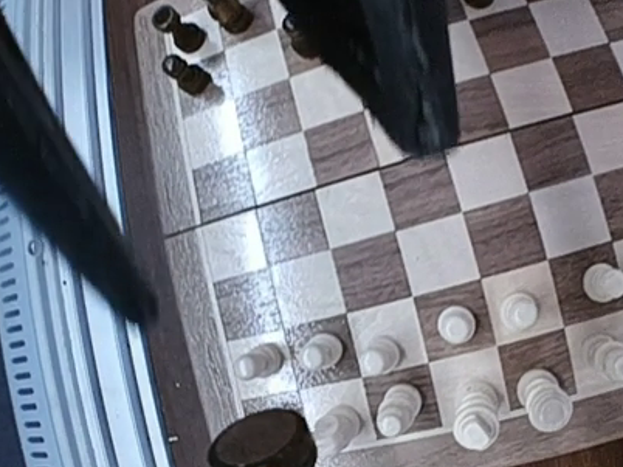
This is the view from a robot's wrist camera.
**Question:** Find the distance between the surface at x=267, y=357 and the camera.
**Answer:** 23.6cm.

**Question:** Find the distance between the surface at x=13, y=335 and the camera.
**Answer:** 32.1cm.

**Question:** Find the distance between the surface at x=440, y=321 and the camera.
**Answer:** 21.5cm.

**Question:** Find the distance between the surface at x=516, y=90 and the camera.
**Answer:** 21.9cm.

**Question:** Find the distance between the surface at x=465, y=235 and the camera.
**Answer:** 22.0cm.

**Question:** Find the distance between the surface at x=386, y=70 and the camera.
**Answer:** 7.5cm.

